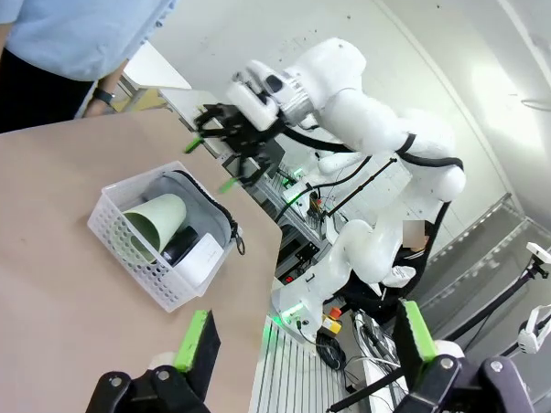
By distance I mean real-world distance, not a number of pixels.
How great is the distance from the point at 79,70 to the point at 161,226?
373 millimetres

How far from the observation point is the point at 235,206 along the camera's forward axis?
984 millimetres

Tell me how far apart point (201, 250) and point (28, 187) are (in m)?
0.304

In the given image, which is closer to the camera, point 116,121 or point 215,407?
point 215,407

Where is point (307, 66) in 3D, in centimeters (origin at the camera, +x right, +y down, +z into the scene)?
(5.1, -23.2, 51.4)

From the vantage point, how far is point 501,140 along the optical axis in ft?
8.737

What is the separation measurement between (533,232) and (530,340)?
2321mm

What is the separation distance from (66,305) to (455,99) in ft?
11.440

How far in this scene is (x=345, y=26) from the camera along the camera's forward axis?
2.802m

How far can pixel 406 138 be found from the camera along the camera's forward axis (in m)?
0.544

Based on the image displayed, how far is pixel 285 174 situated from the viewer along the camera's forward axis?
7.301 ft

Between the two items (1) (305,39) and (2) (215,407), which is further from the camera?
(1) (305,39)

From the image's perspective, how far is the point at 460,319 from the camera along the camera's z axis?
2543 millimetres

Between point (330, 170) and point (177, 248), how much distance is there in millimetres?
1407

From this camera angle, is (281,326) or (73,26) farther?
(281,326)

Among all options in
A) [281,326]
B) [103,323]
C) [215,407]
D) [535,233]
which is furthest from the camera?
[535,233]

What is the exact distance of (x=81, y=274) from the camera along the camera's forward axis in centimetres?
39.2

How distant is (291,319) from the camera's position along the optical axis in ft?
3.288

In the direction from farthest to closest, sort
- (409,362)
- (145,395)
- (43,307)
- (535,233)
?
(535,233) > (43,307) > (409,362) > (145,395)

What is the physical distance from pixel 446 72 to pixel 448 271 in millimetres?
2031

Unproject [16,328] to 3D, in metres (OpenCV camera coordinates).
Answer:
(-0.281, 0.130, 0.263)

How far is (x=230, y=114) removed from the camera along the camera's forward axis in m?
0.513

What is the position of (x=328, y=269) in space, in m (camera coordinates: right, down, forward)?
(0.159, 0.190, 0.986)
